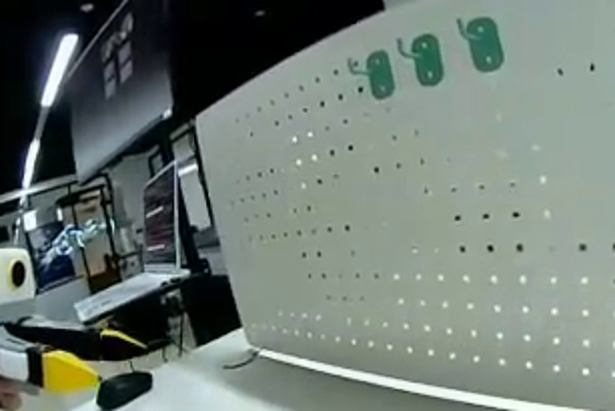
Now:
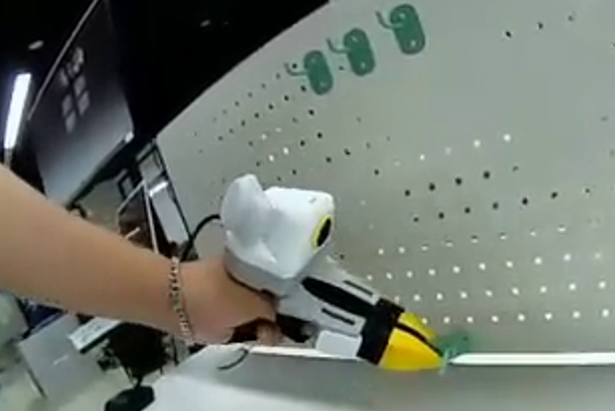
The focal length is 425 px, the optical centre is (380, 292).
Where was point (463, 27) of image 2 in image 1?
[544, 52]
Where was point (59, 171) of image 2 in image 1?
[90, 136]
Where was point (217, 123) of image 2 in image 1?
[262, 113]
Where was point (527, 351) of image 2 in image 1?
[554, 402]
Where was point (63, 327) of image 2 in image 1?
[71, 293]
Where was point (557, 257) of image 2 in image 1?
[605, 312]
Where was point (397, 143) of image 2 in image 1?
[454, 164]
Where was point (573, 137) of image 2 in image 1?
out of view
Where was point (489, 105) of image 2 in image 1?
[560, 139]
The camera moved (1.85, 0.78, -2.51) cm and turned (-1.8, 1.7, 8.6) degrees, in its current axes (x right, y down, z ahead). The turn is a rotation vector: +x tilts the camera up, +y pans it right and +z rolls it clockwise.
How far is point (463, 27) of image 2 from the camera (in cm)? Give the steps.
In image 1: (544, 52)
Lens distortion: too large to triangulate
Estimated depth ≈ 27.6 cm
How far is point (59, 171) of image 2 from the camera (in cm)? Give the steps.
In image 1: (90, 136)
Lens distortion: too large to triangulate
Estimated depth ≈ 84.5 cm
